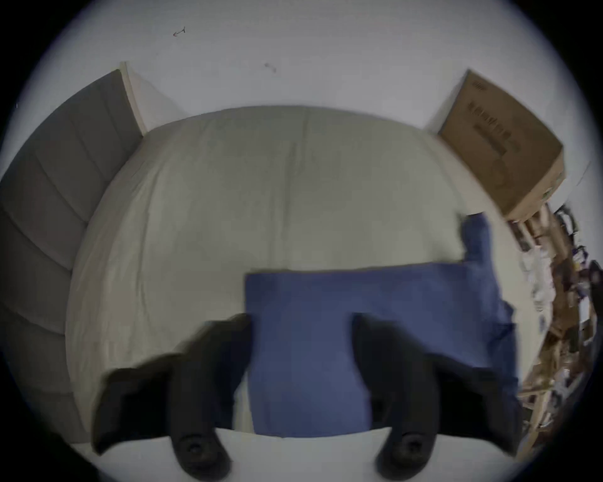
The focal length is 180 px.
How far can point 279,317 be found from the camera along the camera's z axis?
20.4 centimetres

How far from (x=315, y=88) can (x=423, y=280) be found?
0.747 m

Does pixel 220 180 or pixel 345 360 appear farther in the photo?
pixel 220 180

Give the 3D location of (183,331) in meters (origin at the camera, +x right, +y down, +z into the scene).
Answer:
(-0.157, 0.119, 0.184)

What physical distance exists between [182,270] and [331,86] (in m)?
0.787

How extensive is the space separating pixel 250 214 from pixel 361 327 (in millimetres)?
240

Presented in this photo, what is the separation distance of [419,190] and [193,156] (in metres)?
0.545

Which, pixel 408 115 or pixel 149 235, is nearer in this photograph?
pixel 149 235

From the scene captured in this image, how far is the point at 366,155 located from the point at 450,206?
25.2cm

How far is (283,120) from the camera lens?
449 millimetres

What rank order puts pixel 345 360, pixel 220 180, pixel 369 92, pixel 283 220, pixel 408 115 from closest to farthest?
pixel 345 360 < pixel 283 220 < pixel 220 180 < pixel 369 92 < pixel 408 115

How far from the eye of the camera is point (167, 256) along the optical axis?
0.759 ft

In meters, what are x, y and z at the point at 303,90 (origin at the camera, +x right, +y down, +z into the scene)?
(0.007, -0.600, 0.539)

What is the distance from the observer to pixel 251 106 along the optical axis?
1.675 ft

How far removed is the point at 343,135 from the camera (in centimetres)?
42.9

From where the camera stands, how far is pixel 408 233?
0.282 metres

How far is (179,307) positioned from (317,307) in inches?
7.46

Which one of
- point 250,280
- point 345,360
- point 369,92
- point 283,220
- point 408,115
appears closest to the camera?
point 345,360

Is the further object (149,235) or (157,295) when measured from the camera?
(149,235)

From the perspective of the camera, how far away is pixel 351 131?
17.56 inches

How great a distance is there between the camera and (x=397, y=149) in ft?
1.410

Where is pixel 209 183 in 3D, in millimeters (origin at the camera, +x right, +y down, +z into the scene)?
(-181, -115, 308)

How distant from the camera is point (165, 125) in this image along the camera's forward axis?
0.467m
